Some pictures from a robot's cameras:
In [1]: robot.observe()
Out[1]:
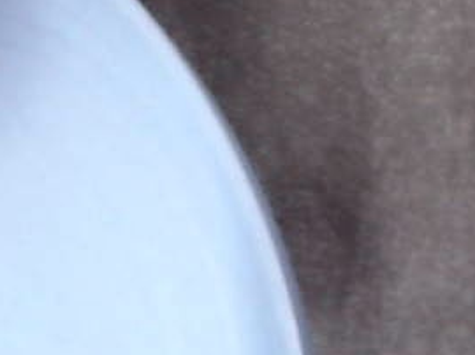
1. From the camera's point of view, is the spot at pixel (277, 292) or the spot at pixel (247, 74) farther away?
The spot at pixel (247, 74).
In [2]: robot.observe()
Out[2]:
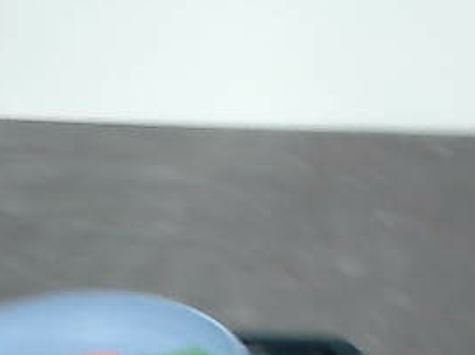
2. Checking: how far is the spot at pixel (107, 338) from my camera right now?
46.0 cm.
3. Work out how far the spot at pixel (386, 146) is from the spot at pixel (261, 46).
15.6 cm.
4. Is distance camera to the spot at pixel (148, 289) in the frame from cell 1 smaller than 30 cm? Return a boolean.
True
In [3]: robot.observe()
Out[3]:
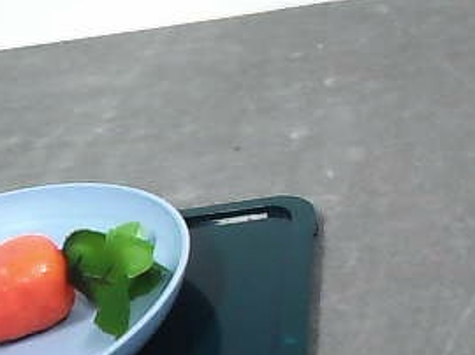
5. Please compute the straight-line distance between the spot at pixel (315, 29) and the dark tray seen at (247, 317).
39.9 cm.
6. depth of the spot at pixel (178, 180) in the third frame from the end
15.0 cm.
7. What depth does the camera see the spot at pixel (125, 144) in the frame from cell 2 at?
78.2 cm.
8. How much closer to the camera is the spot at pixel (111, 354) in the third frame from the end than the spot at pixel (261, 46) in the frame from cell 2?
61.6 cm.
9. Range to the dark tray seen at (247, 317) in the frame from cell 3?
34.6 cm.
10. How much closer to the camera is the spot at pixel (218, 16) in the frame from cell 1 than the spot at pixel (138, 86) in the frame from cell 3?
42.1 cm.
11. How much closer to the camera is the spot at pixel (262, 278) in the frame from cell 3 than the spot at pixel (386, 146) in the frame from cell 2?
37.4 cm.
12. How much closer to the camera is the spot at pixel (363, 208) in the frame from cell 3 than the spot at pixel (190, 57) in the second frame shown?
39.0 cm.
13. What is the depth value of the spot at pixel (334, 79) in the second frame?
77.8 cm.
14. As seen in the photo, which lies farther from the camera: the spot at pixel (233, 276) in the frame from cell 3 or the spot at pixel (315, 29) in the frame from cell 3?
The spot at pixel (315, 29) in the frame from cell 3.
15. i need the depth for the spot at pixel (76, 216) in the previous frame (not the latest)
64.4 cm.
